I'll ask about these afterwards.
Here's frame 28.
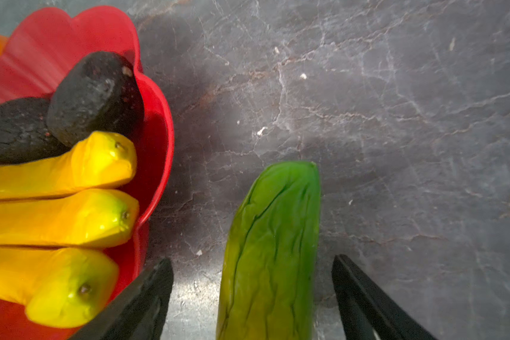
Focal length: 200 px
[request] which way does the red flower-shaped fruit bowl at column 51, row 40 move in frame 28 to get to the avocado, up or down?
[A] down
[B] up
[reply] [A]
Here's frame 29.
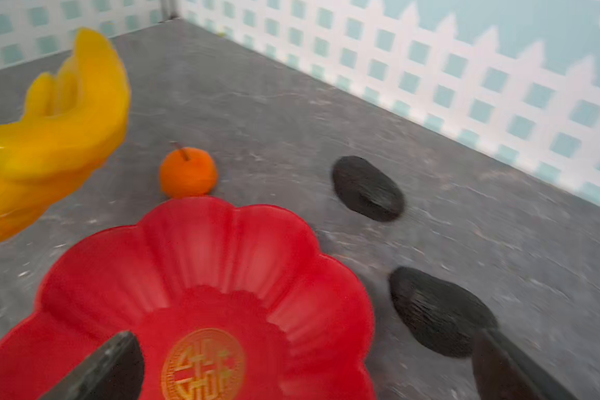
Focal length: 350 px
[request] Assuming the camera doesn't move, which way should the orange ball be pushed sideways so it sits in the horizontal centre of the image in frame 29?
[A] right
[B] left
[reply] [A]
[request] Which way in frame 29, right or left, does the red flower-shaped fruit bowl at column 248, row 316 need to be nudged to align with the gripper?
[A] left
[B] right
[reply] [B]
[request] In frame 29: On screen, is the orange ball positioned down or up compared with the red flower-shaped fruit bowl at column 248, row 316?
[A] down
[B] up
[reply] [B]
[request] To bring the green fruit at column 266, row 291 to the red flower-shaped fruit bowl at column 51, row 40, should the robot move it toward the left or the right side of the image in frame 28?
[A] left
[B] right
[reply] [A]
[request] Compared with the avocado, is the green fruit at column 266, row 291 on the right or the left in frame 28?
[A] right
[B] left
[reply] [A]
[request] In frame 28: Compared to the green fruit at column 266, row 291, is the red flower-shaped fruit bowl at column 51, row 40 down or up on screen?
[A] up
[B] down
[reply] [A]
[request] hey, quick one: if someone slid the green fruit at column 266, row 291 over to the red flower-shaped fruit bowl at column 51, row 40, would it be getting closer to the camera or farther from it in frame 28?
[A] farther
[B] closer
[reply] [A]
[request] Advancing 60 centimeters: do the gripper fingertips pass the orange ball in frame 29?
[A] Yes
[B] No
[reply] [A]
